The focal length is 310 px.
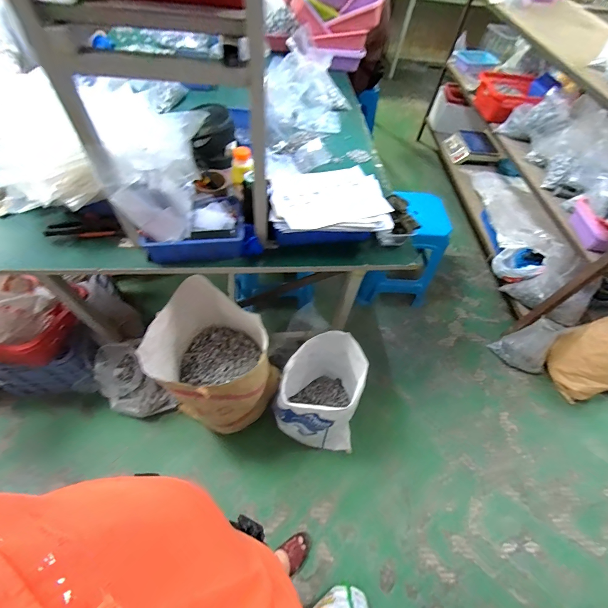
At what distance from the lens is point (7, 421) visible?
3.995 feet

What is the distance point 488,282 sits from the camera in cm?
172.3

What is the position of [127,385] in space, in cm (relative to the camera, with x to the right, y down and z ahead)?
(-67.6, 31.2, 117.9)

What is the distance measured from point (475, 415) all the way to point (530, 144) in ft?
4.11

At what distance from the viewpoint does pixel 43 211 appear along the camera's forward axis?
844 millimetres

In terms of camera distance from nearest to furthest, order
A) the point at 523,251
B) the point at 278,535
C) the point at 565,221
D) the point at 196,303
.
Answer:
the point at 196,303 → the point at 278,535 → the point at 565,221 → the point at 523,251

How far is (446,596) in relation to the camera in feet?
3.25

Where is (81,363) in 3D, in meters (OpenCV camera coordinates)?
(-0.864, 0.231, 1.191)

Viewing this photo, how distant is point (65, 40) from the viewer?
1.622 feet

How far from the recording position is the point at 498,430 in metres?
1.29

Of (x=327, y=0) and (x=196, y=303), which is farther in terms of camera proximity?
(x=327, y=0)

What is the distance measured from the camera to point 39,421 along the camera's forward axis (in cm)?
122.9

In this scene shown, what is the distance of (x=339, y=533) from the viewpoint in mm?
1082

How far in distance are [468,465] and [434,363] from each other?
0.44 m

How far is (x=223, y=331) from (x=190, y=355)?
15.0cm

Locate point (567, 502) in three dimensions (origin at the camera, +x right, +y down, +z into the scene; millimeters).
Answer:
(992, 750, 1158)

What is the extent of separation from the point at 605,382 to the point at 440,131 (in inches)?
70.87

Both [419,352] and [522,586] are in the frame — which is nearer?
[522,586]

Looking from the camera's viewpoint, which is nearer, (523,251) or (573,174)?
(573,174)

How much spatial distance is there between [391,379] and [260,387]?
2.199 feet

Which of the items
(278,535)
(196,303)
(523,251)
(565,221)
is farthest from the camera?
(523,251)

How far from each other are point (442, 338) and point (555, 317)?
45.7 cm

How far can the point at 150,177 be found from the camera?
713mm
